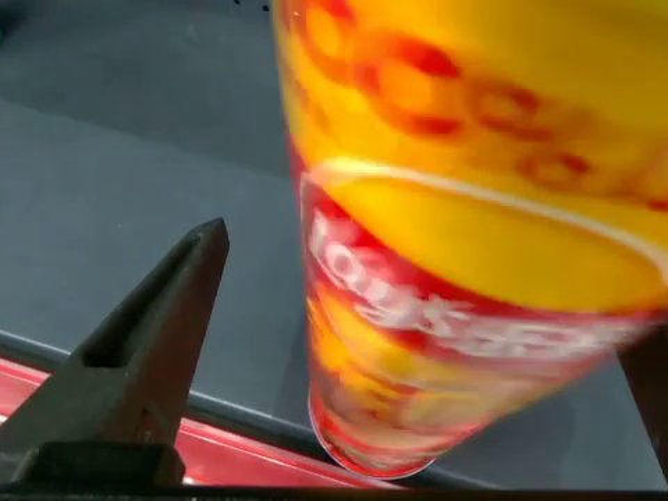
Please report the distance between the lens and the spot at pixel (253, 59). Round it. ~36 cm
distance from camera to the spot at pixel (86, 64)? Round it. ~34 cm
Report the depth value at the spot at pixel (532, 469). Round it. ~19 cm
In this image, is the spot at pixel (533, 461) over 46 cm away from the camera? no
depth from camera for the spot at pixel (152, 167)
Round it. ~29 cm
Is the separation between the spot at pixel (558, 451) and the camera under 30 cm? yes
